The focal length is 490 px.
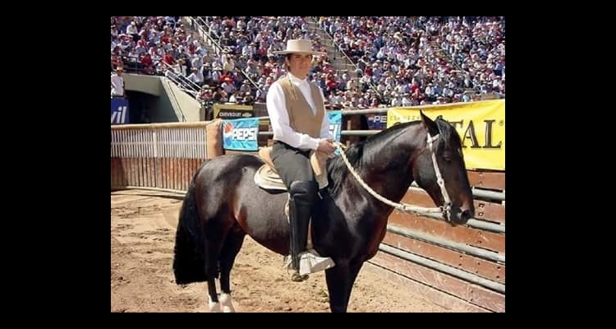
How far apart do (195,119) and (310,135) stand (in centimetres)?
1367

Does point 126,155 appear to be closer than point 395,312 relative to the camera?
No

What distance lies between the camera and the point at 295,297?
5605mm

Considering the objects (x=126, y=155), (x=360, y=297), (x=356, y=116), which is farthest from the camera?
(x=126, y=155)

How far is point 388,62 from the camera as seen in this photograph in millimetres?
27156

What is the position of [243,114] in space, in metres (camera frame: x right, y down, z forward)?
(-2.19, -1.69, 16.80)

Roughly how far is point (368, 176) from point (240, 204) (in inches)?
52.4

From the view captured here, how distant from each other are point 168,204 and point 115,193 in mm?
2371

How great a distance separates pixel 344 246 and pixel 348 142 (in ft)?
12.0

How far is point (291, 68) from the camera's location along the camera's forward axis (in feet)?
13.4

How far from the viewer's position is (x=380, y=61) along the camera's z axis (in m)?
27.5

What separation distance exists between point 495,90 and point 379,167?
22037mm

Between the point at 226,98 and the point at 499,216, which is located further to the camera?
the point at 226,98

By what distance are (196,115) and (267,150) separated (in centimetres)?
1336

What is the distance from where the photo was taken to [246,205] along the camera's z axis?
4.45 metres

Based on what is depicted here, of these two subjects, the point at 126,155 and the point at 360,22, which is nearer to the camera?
the point at 126,155

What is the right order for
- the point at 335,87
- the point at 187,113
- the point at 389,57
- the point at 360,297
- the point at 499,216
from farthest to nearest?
the point at 389,57 > the point at 335,87 > the point at 187,113 > the point at 360,297 > the point at 499,216

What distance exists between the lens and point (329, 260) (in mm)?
3730

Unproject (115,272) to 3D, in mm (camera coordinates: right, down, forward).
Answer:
(-2442, 1369, 6266)

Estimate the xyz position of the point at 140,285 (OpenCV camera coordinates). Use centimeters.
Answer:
(-198, 143, 583)

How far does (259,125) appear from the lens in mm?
10586

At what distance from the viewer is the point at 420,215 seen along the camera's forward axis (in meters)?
5.84

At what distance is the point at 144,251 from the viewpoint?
291 inches
